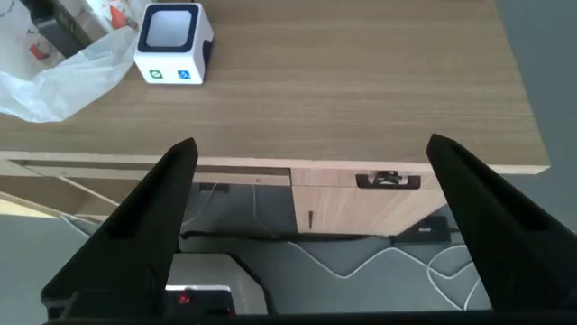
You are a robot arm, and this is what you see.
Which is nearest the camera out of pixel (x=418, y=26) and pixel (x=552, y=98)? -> pixel (x=418, y=26)
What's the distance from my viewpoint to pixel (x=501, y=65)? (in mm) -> 485 millimetres
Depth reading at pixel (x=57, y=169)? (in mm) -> 551 millimetres
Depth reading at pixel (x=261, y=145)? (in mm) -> 427 millimetres
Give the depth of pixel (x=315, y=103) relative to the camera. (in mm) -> 458 millimetres
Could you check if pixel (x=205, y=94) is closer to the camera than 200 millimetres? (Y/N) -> N
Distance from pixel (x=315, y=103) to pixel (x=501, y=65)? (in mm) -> 319 millimetres
